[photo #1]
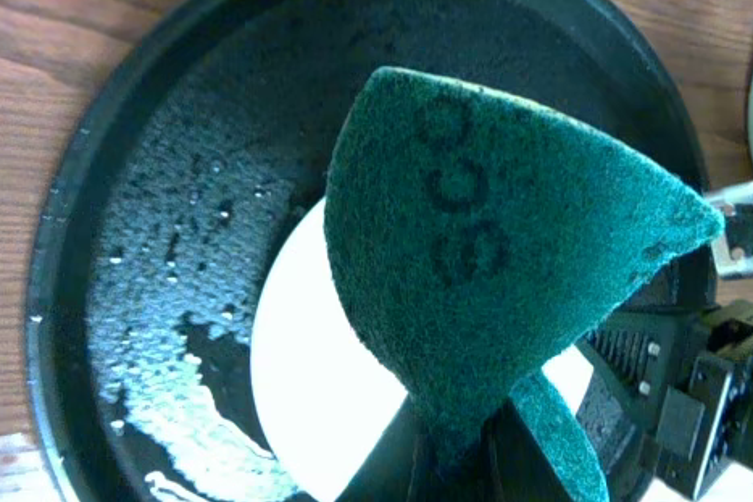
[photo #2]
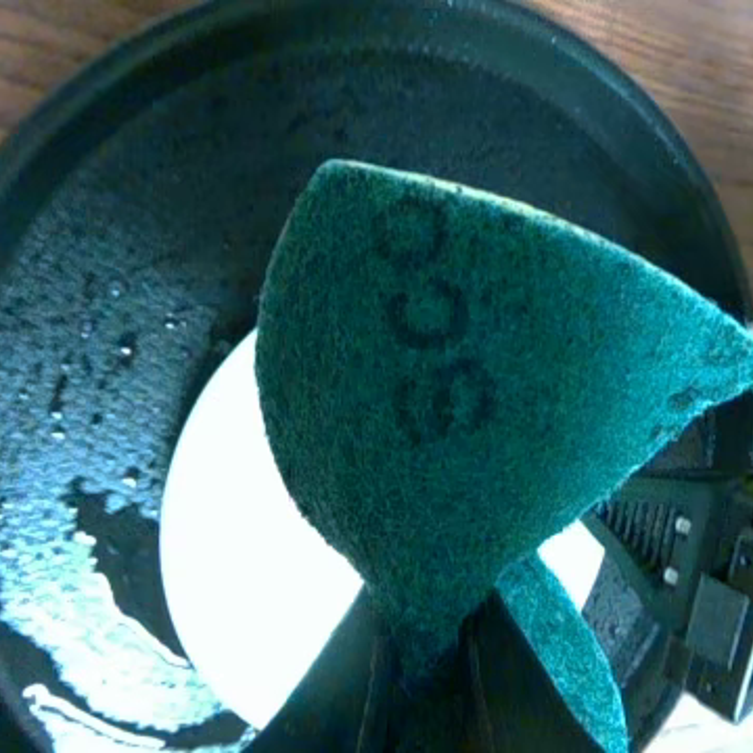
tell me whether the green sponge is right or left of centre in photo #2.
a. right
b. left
a
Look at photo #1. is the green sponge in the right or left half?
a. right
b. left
a
